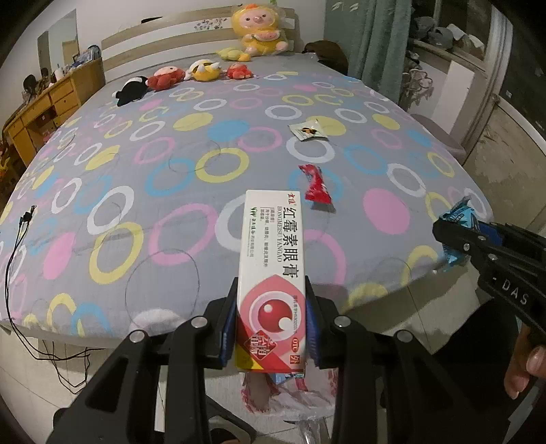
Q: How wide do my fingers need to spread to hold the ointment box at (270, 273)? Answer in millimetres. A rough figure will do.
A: approx. 33 mm
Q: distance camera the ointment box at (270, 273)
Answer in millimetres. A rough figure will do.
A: approx. 101 mm
